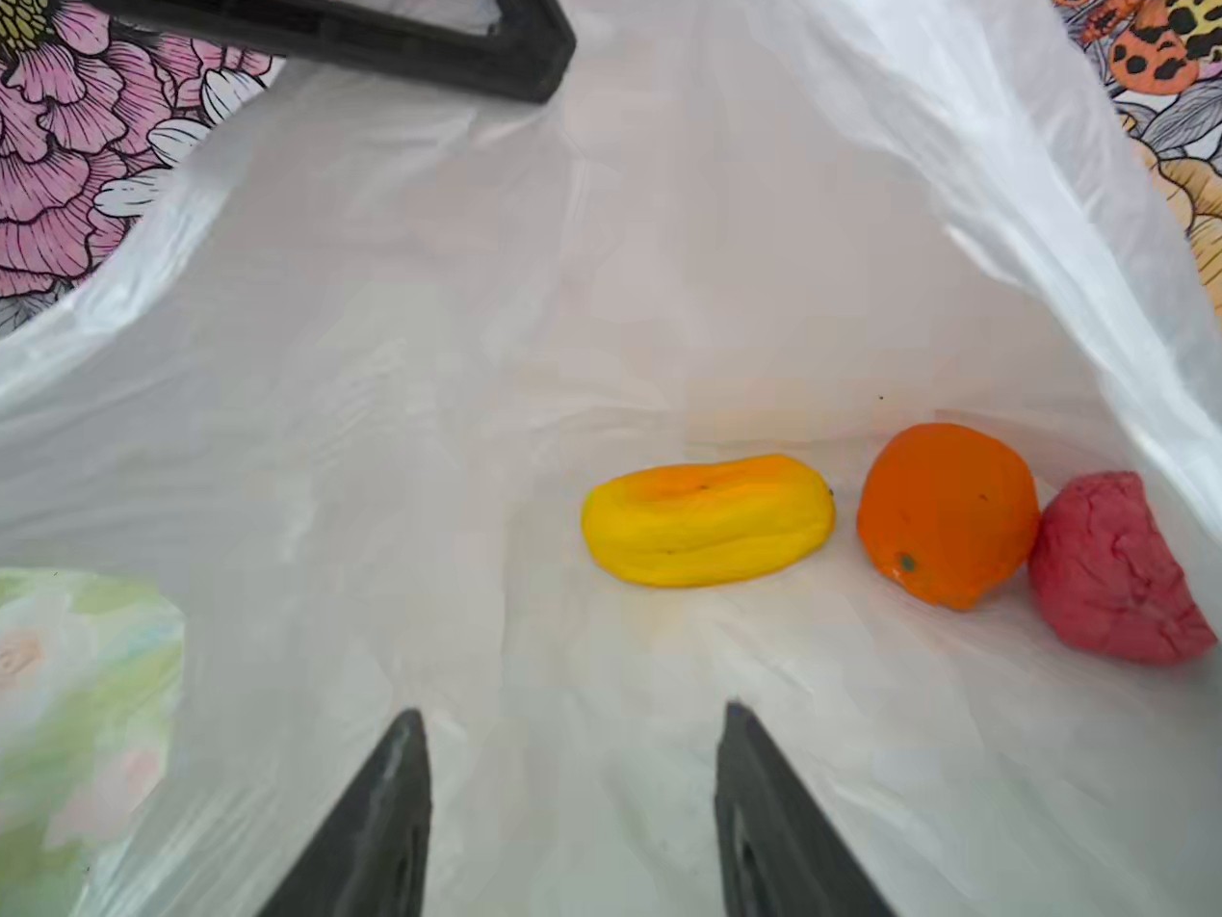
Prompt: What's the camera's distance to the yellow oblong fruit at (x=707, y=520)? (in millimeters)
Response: That's 315 mm.

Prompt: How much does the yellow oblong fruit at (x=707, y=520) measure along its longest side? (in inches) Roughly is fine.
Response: Probably 5 in.

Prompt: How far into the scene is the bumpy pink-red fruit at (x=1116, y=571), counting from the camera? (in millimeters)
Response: Depth: 256 mm.

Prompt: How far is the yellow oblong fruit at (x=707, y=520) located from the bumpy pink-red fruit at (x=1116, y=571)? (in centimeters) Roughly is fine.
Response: Looks like 16 cm.

